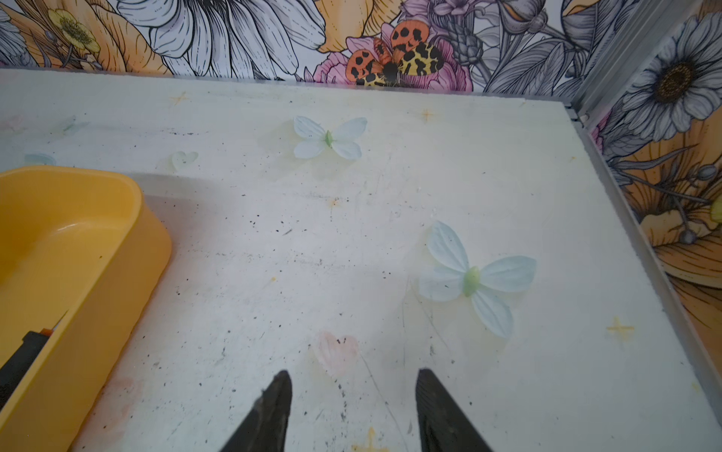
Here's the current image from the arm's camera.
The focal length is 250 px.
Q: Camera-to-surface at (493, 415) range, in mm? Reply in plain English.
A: From the lens, the surface at (493, 415) is about 187 mm away.
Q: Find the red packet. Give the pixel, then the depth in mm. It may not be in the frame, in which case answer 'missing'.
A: missing
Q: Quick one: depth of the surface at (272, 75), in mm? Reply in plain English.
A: In camera coordinates, the surface at (272, 75) has a depth of 442 mm.
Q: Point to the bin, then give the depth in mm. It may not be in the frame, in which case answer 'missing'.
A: (98, 274), 172 mm
